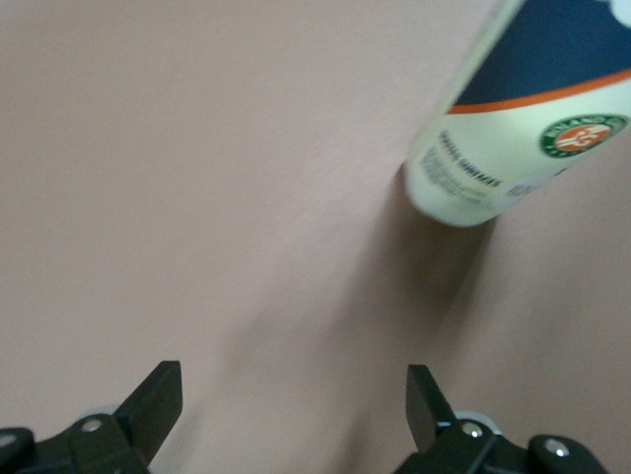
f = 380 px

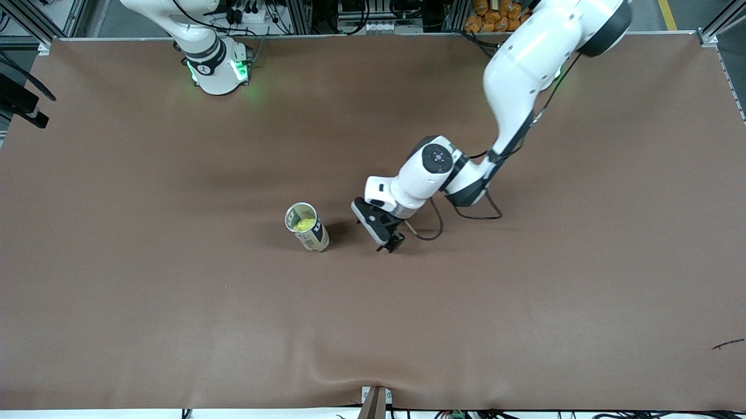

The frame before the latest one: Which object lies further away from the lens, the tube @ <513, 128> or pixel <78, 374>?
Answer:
pixel <78, 374>
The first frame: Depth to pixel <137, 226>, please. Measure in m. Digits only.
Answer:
0.238
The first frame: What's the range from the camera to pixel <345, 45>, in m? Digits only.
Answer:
0.294
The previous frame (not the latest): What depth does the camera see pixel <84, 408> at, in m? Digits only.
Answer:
0.206
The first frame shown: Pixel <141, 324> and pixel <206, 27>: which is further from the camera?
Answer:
pixel <206, 27>
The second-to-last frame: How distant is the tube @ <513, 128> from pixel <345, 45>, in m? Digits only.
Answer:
0.180
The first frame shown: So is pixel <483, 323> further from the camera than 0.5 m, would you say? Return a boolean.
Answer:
False
